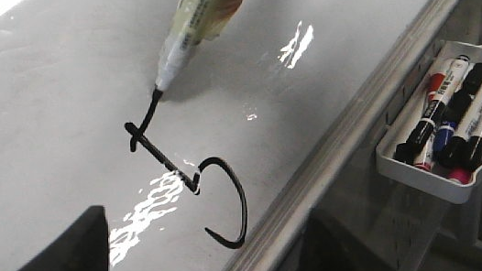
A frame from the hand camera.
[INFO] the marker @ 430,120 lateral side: right
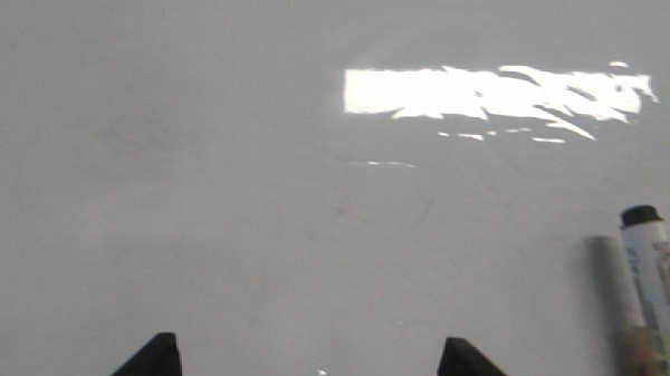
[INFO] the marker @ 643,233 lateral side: right
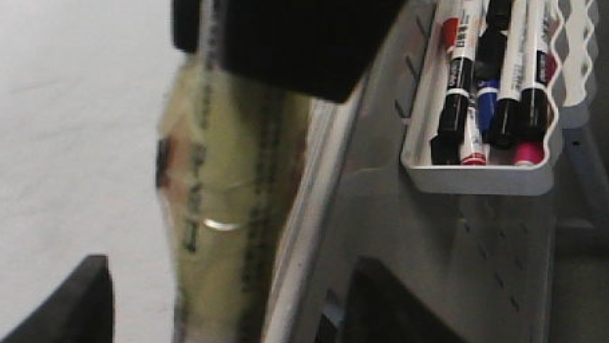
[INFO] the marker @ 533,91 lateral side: right
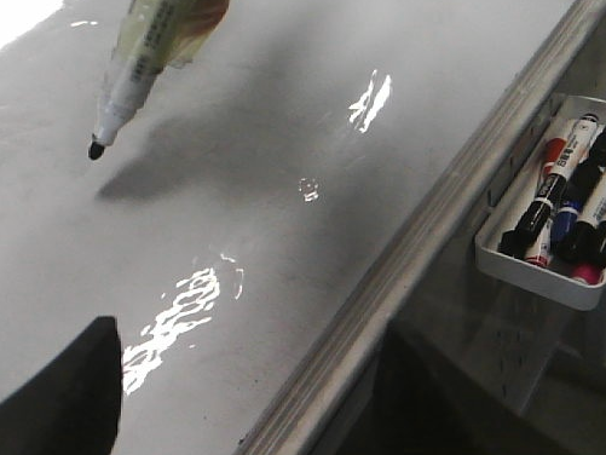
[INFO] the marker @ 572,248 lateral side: right
